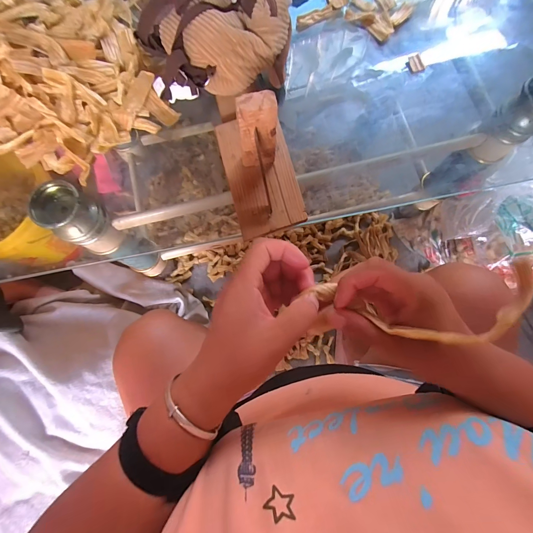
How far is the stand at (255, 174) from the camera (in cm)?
33.5
